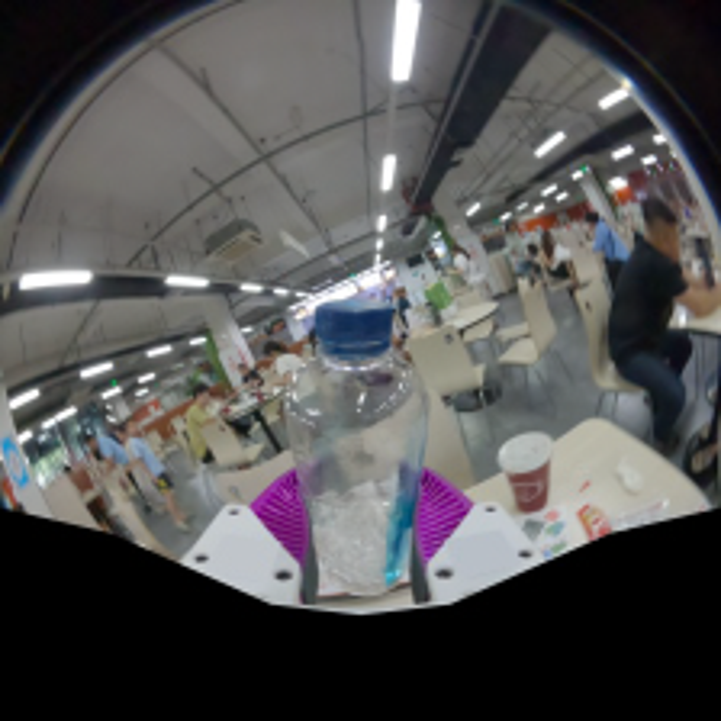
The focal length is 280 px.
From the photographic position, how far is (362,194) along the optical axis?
512.5 centimetres

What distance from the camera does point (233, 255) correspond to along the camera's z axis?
4067 millimetres

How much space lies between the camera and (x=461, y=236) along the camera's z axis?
6.22 m

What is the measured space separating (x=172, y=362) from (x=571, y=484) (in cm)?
870.0

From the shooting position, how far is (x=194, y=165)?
2374 mm

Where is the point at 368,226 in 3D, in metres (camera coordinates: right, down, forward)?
(0.169, -3.573, 7.037)

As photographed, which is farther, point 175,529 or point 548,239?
point 548,239

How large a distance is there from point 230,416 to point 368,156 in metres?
4.29

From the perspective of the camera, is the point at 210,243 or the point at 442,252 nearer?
the point at 210,243

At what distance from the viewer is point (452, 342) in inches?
64.41

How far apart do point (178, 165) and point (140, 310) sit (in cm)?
380.4

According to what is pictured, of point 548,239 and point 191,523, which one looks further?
point 548,239

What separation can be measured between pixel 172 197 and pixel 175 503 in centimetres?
387.4

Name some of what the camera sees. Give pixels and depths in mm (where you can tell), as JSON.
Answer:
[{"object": "paper cup", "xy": [529, 471], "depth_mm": 322}, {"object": "clear water bottle", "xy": [355, 436]}, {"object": "white table", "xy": [613, 468]}, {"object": "person", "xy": [658, 297]}]

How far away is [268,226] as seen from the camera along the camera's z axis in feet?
16.21

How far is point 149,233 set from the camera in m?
3.01

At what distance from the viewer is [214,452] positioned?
210.4cm

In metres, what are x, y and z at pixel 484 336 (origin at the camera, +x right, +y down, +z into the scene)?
(1.183, -0.219, 2.545)
